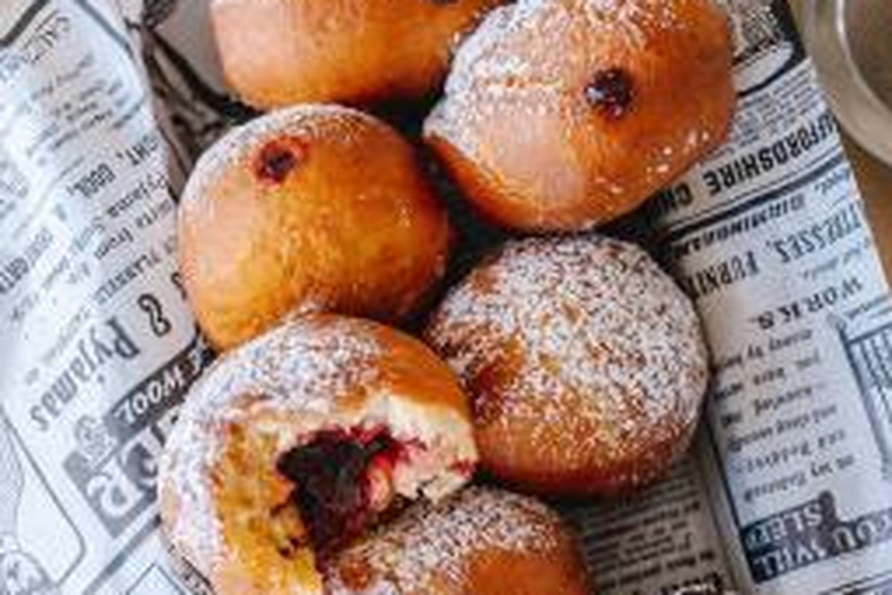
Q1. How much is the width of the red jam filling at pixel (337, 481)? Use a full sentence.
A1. Width-wise, the red jam filling at pixel (337, 481) comes in at 3.0 cm.

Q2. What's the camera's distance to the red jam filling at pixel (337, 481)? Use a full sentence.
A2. In this image, the depth of the red jam filling at pixel (337, 481) is roughly 81.3 cm.

